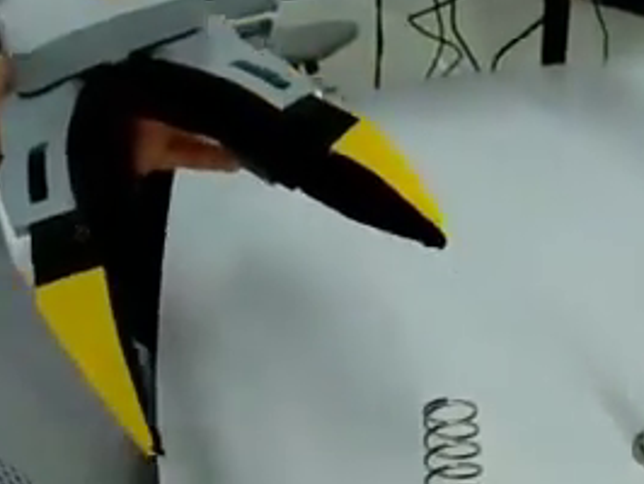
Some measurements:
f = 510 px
- In terms of distance from the camera, does point <492, 325> exceed point <236, 473>?
- Yes
- What's the distance to point <623, 335> from the camera position?
- 21.1 cm
- Estimate how far from the lens point <441, 102> is.
- 45.5 cm
- Roughly how far is point <441, 102> from point <236, 473> in the actual scene?
- 37.0 cm
- What's the distance to point <301, 477> from the camera position?
- 19.0 cm
- Looking at this photo, what's the depth of point <233, 250>?
- 32.2 cm
- Say the depth of point <490, 173>.
- 34.4 cm
- Tell me how far it is between point <301, 477> and point <623, 335>.
- 16.3 cm
